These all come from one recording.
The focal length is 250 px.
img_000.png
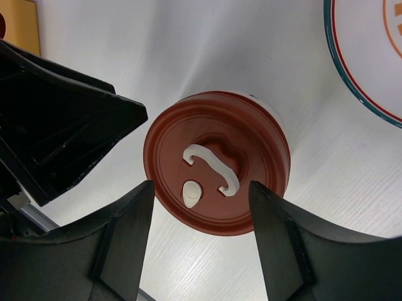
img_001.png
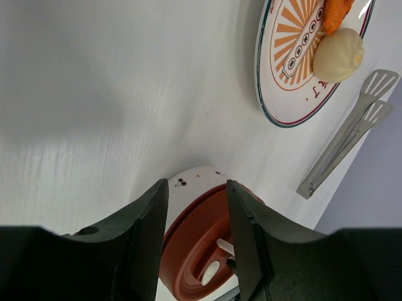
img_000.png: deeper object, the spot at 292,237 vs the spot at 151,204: the spot at 151,204
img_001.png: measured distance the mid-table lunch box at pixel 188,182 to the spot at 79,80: 11.7 centimetres
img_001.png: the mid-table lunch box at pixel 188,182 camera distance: 21.6 centimetres
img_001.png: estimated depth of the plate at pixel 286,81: 26.9 centimetres
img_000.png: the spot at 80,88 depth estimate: 12.4 centimetres
